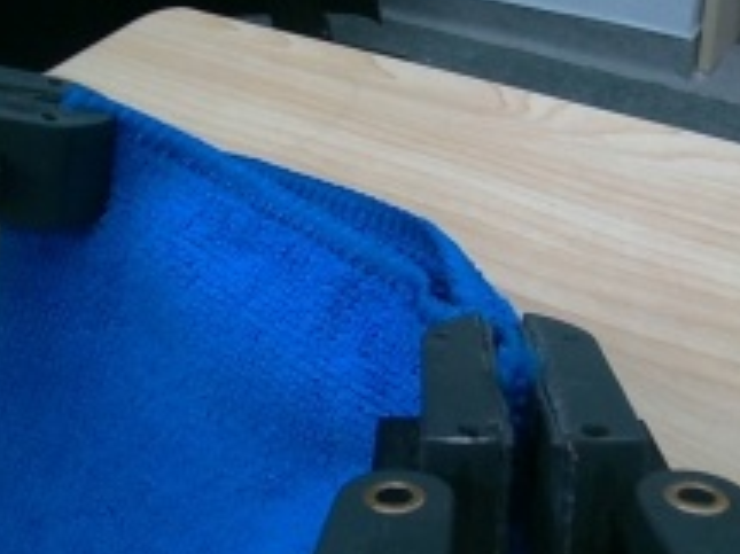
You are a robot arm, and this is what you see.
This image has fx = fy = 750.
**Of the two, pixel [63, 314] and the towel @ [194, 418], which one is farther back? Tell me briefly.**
Pixel [63, 314] is further.

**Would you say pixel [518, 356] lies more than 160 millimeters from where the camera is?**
no

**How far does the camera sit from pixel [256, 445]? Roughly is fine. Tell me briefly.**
I'd estimate 113 millimeters.

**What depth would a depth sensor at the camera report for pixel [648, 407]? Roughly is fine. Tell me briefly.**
That's 232 millimeters.

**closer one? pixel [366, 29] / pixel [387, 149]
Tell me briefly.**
Pixel [387, 149], I think.

